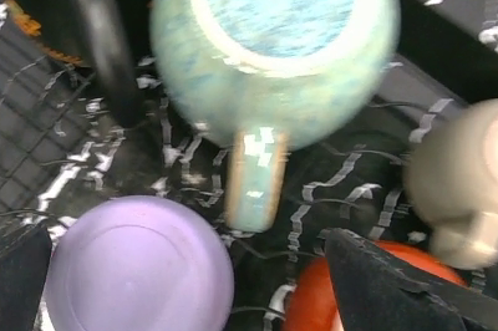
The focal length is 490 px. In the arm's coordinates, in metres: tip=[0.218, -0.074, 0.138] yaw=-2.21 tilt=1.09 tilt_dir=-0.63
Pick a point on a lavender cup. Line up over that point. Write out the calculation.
Lavender cup: pixel (138, 293)
Where the gripper would land: (186, 245)
Error right in the picture ≈ -0.014 m
Error up in the picture ≈ -0.014 m
Picture right, in the arm's axes = (cos(yaw), sin(yaw)) = (cos(-2.21), sin(-2.21)) = (-0.597, -0.803)
Picture up, in the arm's axes = (-sin(yaw), cos(yaw)) = (0.803, -0.597)
Move = error right × picture right + error up × picture up = -0.014 × (-0.597, -0.803) + (-0.014) × (0.803, -0.597) = (-0.003, 0.020) m
Goal = tip + move = (0.218, -0.074) + (-0.003, 0.020) = (0.215, -0.054) m
Length of the move = √((-0.003)² + 0.020²) = 0.02022 m
Lined up before the move (within 0.02 m)? 0.02022 ≥ 0.02, so no
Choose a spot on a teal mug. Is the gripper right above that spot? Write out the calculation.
Teal mug: pixel (274, 27)
Where the gripper would land: (186, 245)
Error right in the picture ≈ 0.032 m
Error up in the picture ≈ 0.083 m
Picture right, in the arm's axes = (cos(yaw), sin(yaw)) = (cos(-2.21), sin(-2.21)) = (-0.597, -0.803)
Picture up, in the arm's axes = (-sin(yaw), cos(yaw)) = (0.803, -0.597)
Move = error right × picture right + error up × picture up = 0.032 × (-0.597, -0.803) + 0.083 × (0.803, -0.597) = (0.048, -0.075) m
Goal = tip + move = (0.218, -0.074) + (0.048, -0.075) = (0.266, -0.149) m
Length of the move = √(0.048² + (-0.075)²) = 0.089 m
Lined up (within 0.02 m)? 0.089 ≥ 0.02, so no
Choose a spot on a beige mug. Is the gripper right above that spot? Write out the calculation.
Beige mug: pixel (496, 172)
Where the gripper would land: (186, 245)
Error right in the picture ≈ 0.131 m
Error up in the picture ≈ 0.037 m
Picture right, in the arm's axes = (cos(yaw), sin(yaw)) = (cos(-2.21), sin(-2.21)) = (-0.597, -0.803)
Picture up, in the arm's axes = (-sin(yaw), cos(yaw)) = (0.803, -0.597)
Move = error right × picture right + error up × picture up = 0.131 × (-0.597, -0.803) + 0.037 × (0.803, -0.597) = (-0.048, -0.127) m
Goal = tip + move = (0.218, -0.074) + (-0.048, -0.127) = (0.170, -0.201) m
Length of the move = √((-0.048)² + (-0.127)²) = 0.136 m
Lined up (within 0.02 m)? 0.136 ≥ 0.02, so no
